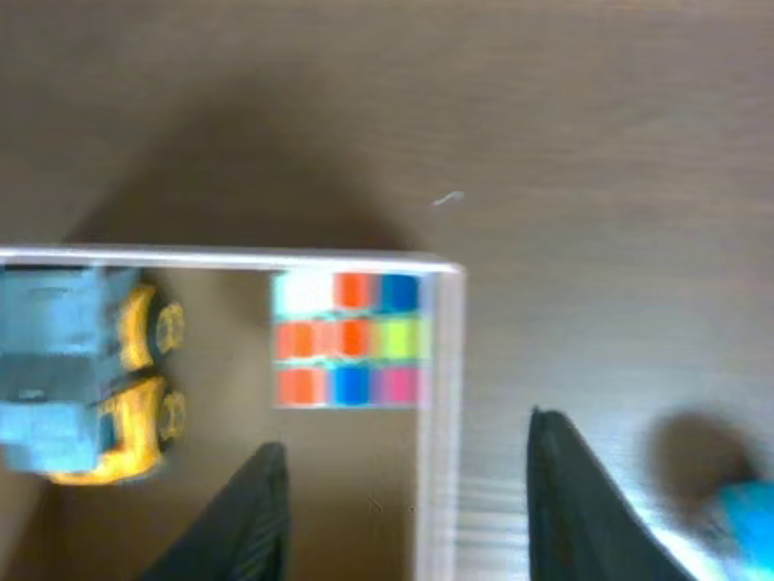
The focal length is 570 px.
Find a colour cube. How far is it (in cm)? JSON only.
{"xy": [350, 317], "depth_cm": 23.7}
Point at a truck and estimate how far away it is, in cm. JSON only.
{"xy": [75, 404], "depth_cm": 22.1}
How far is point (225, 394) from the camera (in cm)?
29.4
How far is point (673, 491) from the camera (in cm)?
29.2
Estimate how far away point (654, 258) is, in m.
0.286
